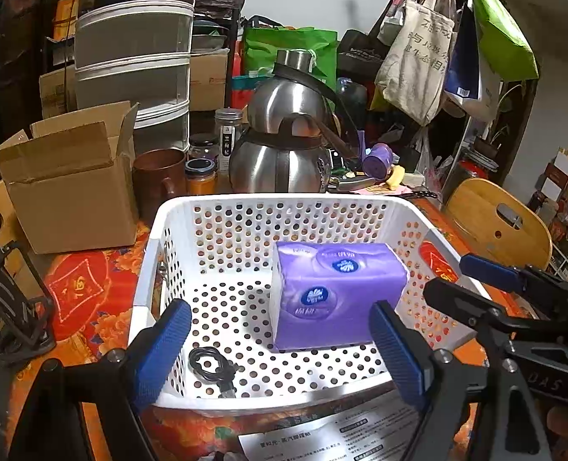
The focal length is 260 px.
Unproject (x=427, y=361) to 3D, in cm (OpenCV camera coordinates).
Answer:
(4.9, 4.5, 7.0)

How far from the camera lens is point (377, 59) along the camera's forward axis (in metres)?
0.964

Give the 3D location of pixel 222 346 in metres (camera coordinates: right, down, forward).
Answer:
(-0.065, 0.122, 0.247)

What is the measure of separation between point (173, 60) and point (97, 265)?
14.11 inches

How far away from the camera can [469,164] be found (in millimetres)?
1672

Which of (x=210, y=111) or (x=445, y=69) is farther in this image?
(x=210, y=111)

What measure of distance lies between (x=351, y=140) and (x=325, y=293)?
0.266m

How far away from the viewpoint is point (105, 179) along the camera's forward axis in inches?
10.58

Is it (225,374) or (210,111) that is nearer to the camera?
(225,374)

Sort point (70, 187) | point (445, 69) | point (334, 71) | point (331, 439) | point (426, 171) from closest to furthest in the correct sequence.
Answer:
point (331, 439), point (70, 187), point (445, 69), point (426, 171), point (334, 71)

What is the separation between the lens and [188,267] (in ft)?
0.953

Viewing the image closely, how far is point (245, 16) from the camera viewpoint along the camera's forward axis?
890 millimetres

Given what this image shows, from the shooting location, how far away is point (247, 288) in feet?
1.025

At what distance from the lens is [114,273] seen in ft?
1.003

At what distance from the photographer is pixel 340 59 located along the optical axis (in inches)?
37.56

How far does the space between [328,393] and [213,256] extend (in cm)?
22.3

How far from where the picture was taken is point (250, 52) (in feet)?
2.734

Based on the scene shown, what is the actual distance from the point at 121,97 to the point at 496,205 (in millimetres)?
985

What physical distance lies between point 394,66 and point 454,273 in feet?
2.300

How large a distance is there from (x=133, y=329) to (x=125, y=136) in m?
0.274

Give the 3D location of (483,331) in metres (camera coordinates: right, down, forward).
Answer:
(0.102, 0.051, 0.095)

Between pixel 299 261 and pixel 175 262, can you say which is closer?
pixel 299 261

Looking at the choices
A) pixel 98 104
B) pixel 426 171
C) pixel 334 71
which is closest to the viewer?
pixel 98 104
